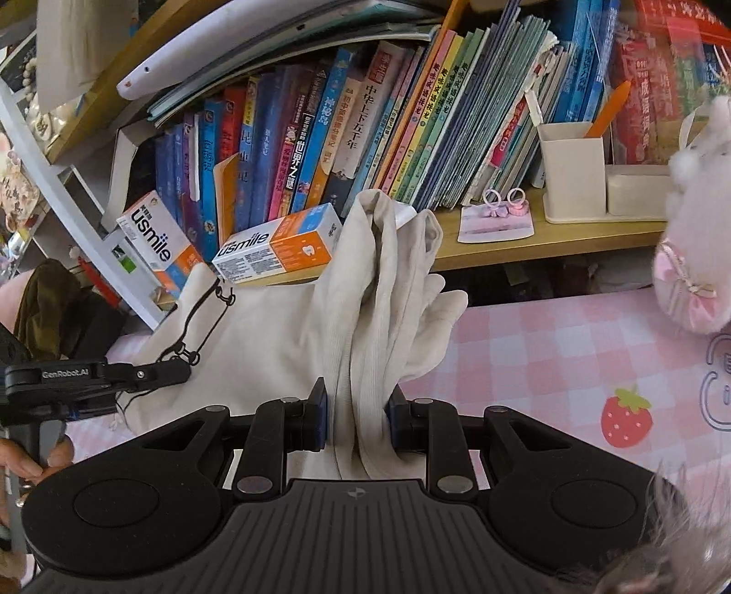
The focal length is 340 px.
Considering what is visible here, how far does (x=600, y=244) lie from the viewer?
0.211m

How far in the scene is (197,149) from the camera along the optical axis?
32.1cm

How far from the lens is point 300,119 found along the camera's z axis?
274 millimetres

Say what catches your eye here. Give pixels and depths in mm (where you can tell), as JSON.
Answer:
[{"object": "bookshelf", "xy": [527, 244], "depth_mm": 239}, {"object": "pink checked table", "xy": [539, 357], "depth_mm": 209}, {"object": "cream garment", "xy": [283, 347]}]

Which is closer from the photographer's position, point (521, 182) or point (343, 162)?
point (521, 182)

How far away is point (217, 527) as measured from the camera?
44 millimetres

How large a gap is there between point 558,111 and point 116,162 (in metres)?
0.470

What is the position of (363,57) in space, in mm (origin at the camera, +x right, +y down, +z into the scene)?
(7, -208, 234)

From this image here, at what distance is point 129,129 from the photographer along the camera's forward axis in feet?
0.972

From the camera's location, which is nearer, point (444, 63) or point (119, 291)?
point (444, 63)

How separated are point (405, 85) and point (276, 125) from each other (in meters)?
0.126

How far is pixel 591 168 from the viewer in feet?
0.637

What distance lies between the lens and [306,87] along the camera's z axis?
25.0 cm

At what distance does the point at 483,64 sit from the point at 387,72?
0.271 feet

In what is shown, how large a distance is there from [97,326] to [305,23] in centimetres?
63.0

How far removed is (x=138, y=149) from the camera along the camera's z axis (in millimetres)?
314

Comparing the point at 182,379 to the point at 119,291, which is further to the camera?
the point at 119,291

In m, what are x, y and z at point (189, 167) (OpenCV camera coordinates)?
(-0.190, -0.157, 0.336)
